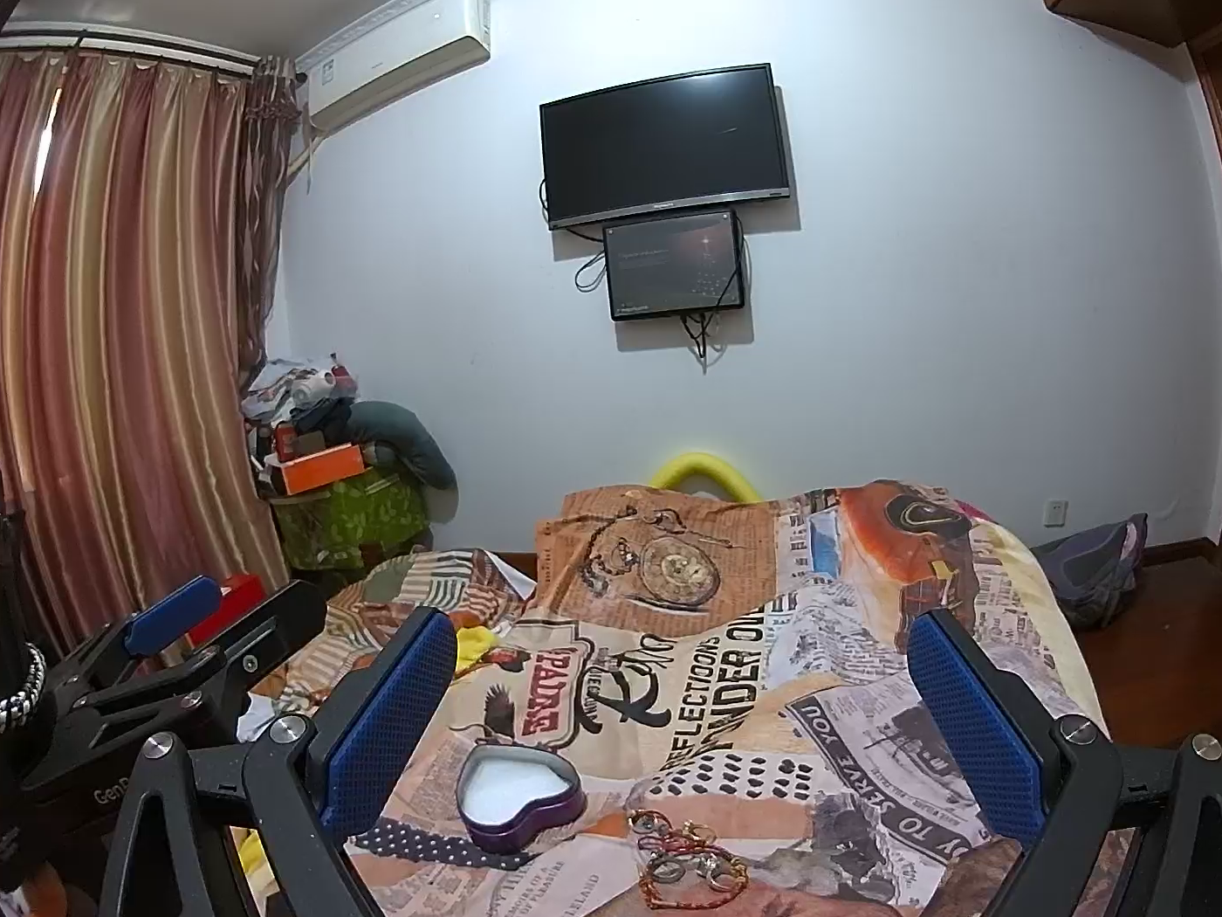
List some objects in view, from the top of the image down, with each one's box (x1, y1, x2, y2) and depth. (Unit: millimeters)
- black wall-mounted television: [540, 65, 791, 229]; 1367 mm
- small black monitor: [604, 209, 745, 321]; 1483 mm
- orange box: [279, 445, 366, 495]; 1404 mm
- gray bag: [1032, 513, 1147, 628]; 1242 mm
- purple heart-shaped box: [457, 744, 587, 855]; 353 mm

